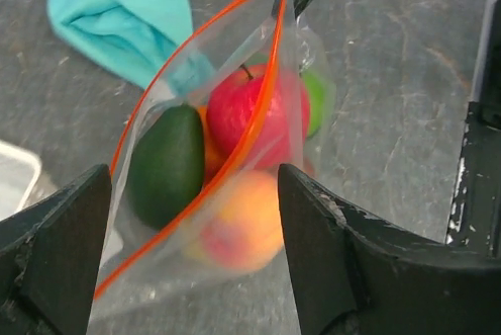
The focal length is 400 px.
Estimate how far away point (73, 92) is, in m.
0.494
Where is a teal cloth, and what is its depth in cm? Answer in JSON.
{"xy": [118, 7], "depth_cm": 51.9}
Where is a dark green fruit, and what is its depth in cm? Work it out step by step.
Position in the image: (168, 157)
Opposite edges: (132, 207), (202, 128)
Apparent size = sqrt((202 - 132)^2 + (207 - 128)^2) = 106 px
Actual size ≈ 8.2 cm
Depth = focal length * actual size / apparent size = 400 * 8.2 / 106 = 30.9 cm
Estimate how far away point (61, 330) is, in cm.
9.4
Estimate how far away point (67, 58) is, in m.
0.516
